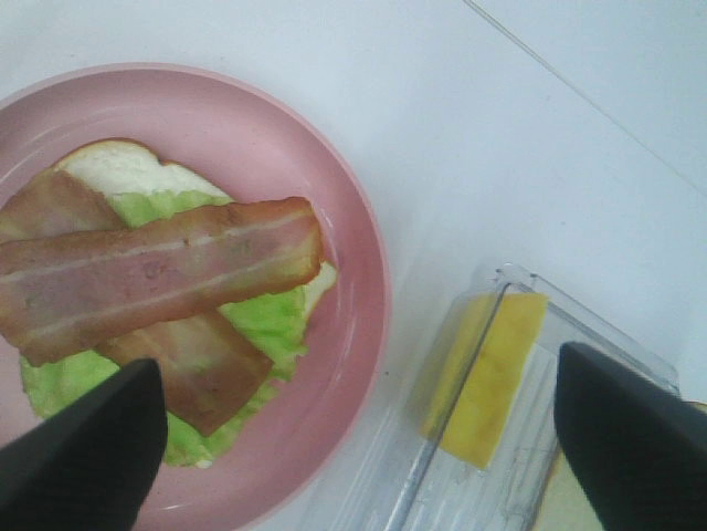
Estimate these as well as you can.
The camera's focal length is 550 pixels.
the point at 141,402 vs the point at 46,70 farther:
The point at 46,70
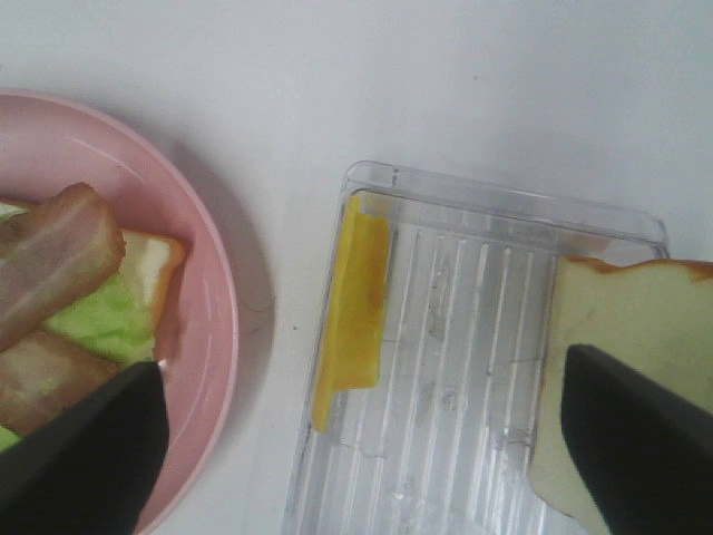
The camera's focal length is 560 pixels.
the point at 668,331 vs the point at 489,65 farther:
The point at 489,65
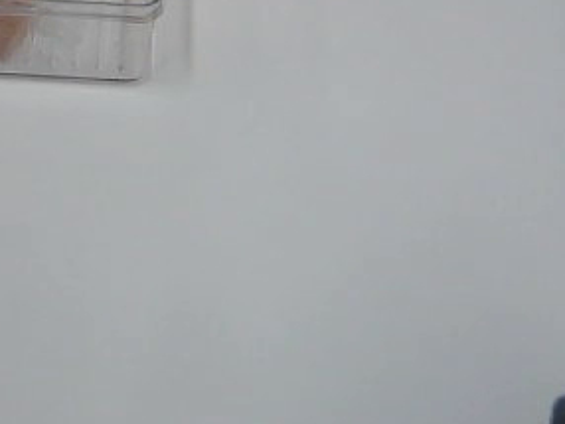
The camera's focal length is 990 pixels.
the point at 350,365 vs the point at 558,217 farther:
The point at 558,217
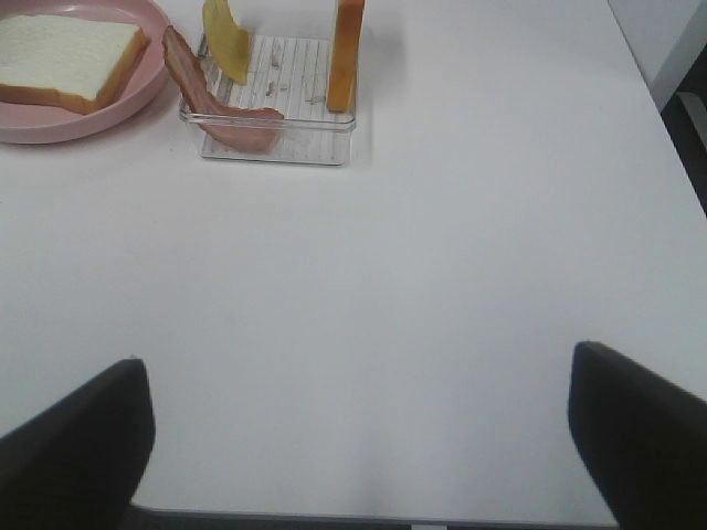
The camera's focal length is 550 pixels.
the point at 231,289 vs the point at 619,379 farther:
The point at 231,289
